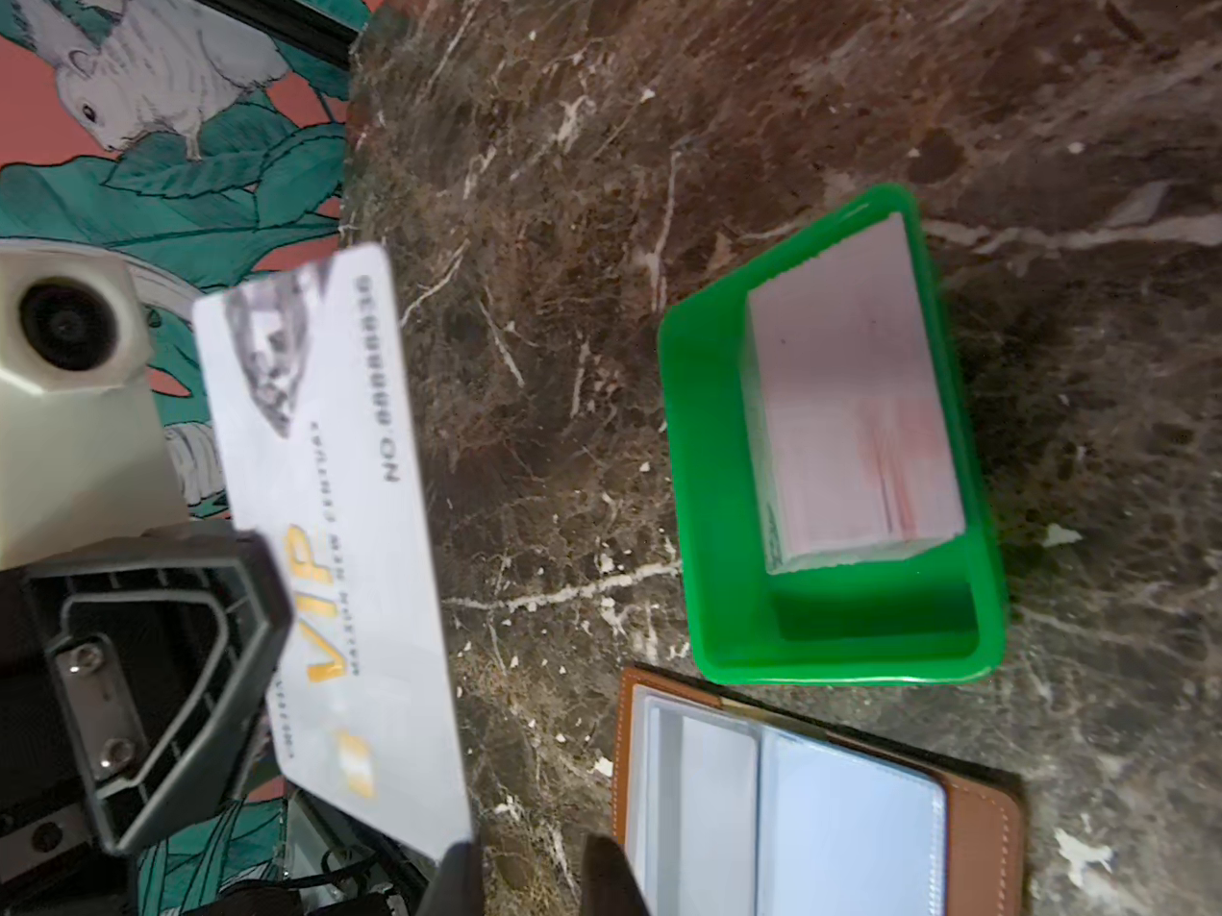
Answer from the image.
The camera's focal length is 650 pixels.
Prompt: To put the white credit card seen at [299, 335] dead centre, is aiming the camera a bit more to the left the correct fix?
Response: yes

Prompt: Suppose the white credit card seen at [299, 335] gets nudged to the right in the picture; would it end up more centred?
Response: yes

